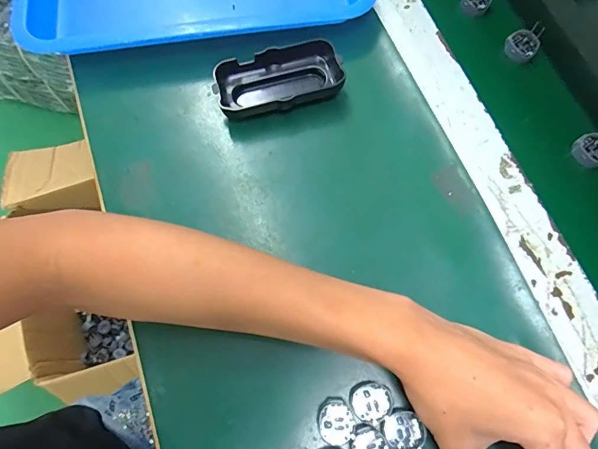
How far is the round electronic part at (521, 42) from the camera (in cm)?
38.1
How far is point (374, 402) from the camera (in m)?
0.28
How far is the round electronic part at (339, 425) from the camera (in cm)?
27.5
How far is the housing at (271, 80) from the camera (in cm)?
35.6
